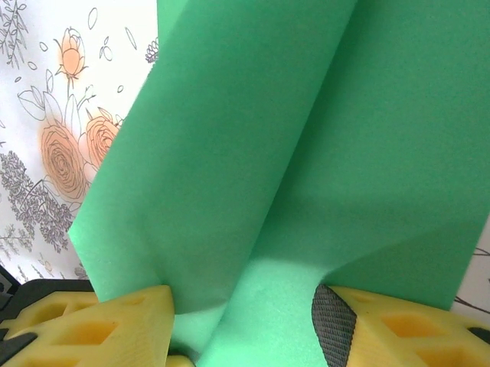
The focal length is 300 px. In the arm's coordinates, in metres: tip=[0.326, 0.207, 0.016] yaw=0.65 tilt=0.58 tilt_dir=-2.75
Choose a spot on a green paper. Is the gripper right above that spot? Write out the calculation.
Green paper: at (178, 202)
Going straight down, the gripper lands at: (253, 294)
Error right in the picture: about -0.012 m
Error up in the picture: about 0.034 m
Picture right, in the arm's axes = (cos(yaw), sin(yaw)) = (cos(0.65), sin(0.65)) = (0.796, 0.605)
Picture up, in the arm's axes = (-sin(yaw), cos(yaw)) = (-0.605, 0.796)
Move = error right * picture right + error up * picture up = -0.012 * (0.796, 0.605) + 0.034 * (-0.605, 0.796) = (-0.030, 0.020) m
New position = tip + move = (0.326, 0.207) + (-0.030, 0.020) = (0.296, 0.227) m
Distance to move = sqrt((-0.030)^2 + 0.020^2) = 0.036 m
Lined up (within 0.02 m)? 0.036 >= 0.02, so no
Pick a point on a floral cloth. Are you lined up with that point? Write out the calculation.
Floral cloth: at (77, 59)
Going straight down, the gripper lands at: (253, 294)
Error right in the picture: about -0.087 m
Error up in the picture: about 0.075 m
Picture right, in the arm's axes = (cos(yaw), sin(yaw)) = (cos(0.65), sin(0.65)) = (0.796, 0.605)
Picture up, in the arm's axes = (-sin(yaw), cos(yaw)) = (-0.605, 0.796)
Move = error right * picture right + error up * picture up = -0.087 * (0.796, 0.605) + 0.075 * (-0.605, 0.796) = (-0.115, 0.007) m
New position = tip + move = (0.326, 0.207) + (-0.115, 0.007) = (0.211, 0.214) m
Distance to move = sqrt((-0.115)^2 + 0.007^2) = 0.115 m
Lined up (within 0.02 m)? 0.115 >= 0.02, so no
